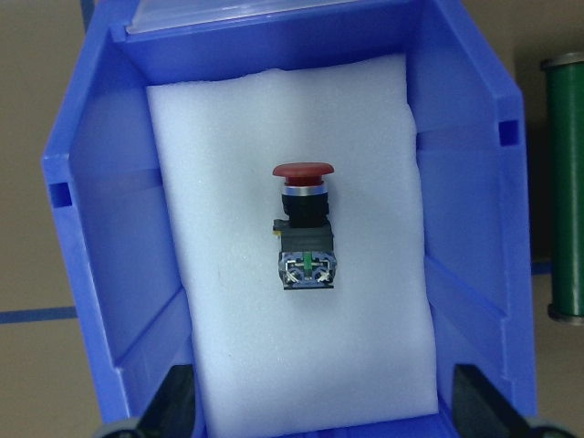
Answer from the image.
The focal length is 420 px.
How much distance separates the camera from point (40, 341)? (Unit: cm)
33.6 cm
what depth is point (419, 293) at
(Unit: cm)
29.8 cm
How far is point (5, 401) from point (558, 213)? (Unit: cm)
43.4 cm
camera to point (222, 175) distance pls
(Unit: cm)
28.6 cm
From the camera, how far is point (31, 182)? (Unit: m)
0.315 m
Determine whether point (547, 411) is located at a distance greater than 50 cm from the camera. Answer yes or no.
no
